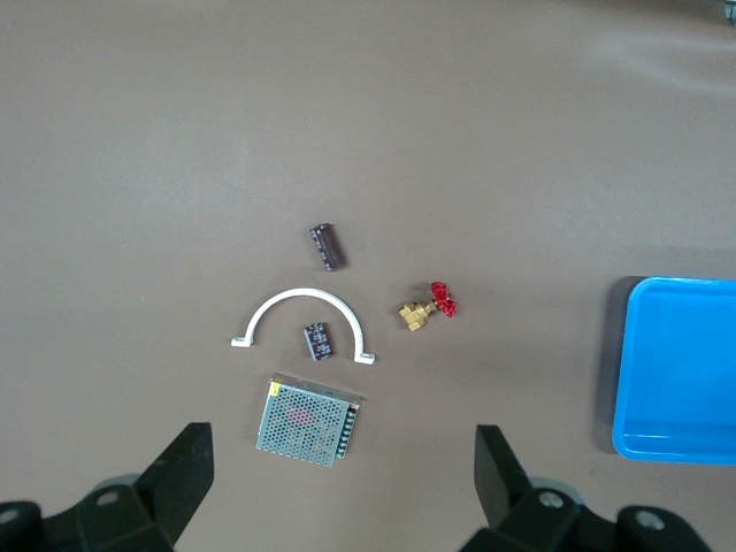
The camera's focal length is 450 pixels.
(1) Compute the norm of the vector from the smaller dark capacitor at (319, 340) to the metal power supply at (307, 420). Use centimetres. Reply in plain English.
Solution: The distance separating the smaller dark capacitor at (319, 340) and the metal power supply at (307, 420) is roughly 11.2 cm.
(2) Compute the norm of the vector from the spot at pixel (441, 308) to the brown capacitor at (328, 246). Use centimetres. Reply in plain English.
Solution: The distance separating the spot at pixel (441, 308) and the brown capacitor at (328, 246) is roughly 17.3 cm.
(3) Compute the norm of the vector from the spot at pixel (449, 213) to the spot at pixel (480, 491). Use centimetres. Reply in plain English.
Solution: The distance separating the spot at pixel (449, 213) and the spot at pixel (480, 491) is roughly 51.2 cm.
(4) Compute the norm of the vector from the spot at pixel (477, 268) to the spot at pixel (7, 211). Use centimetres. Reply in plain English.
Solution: The distance separating the spot at pixel (477, 268) and the spot at pixel (7, 211) is roughly 66.5 cm.
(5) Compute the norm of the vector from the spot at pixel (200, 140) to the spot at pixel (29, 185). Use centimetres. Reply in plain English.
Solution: The distance separating the spot at pixel (200, 140) and the spot at pixel (29, 185) is roughly 24.9 cm.
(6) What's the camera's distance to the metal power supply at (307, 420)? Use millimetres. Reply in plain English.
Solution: Along the camera's viewing axis, the metal power supply at (307, 420) is 618 mm out.
